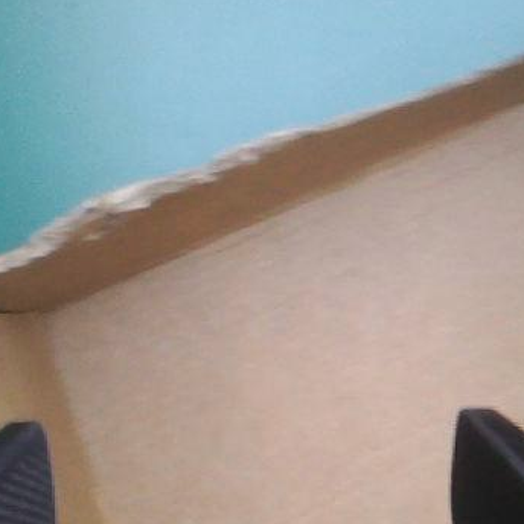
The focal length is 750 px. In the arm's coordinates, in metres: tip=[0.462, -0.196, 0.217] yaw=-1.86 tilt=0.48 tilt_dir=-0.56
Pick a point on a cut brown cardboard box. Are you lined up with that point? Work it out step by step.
Cut brown cardboard box: at (247, 343)
Spot straight below the gripper: (196, 406)
Error right in the image ≈ 0.018 m
Error up in the image ≈ 0.020 m
Image right, in the arm's axes = (cos(yaw), sin(yaw)) = (cos(-1.86), sin(-1.86)) = (-0.285, -0.958)
Image up, in the arm's axes = (-sin(yaw), cos(yaw)) = (0.958, -0.285)
Move = error right × image right + error up × image up = 0.018 × (-0.285, -0.958) + 0.020 × (0.958, -0.285) = (0.014, -0.023) m
New position = tip + move = (0.462, -0.196) + (0.014, -0.023) = (0.476, -0.219) m
Length of the move = √(0.014² + (-0.023)²) = 0.027 m
Lined up (within 0.02 m)? 0.027 ≥ 0.02, so no
